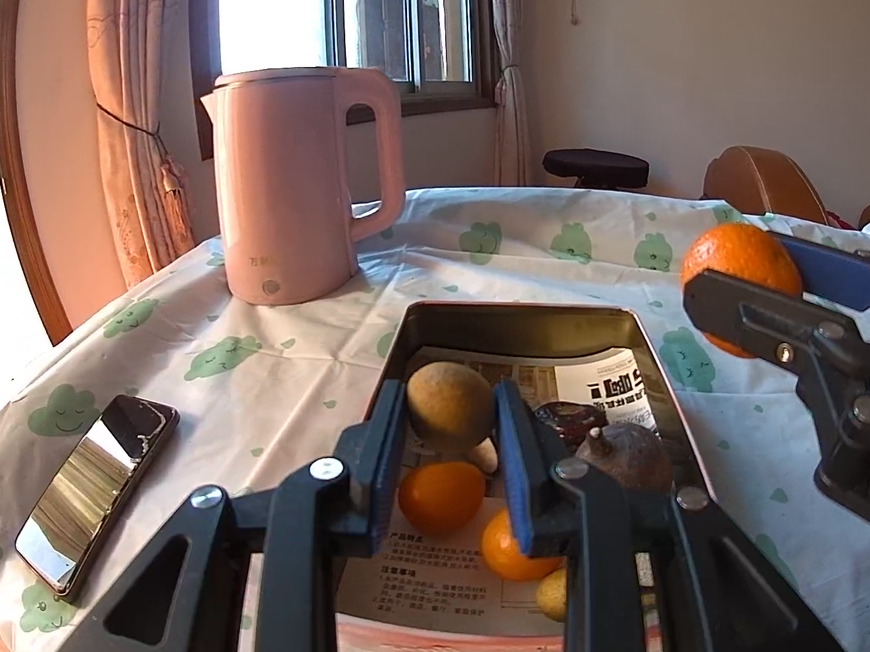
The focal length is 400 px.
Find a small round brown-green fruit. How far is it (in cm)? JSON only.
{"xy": [448, 397], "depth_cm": 10.5}
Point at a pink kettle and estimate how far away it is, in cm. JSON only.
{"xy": [290, 234], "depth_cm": 33.2}
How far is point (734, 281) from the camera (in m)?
0.09
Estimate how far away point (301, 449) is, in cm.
20.1
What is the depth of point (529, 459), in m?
0.08
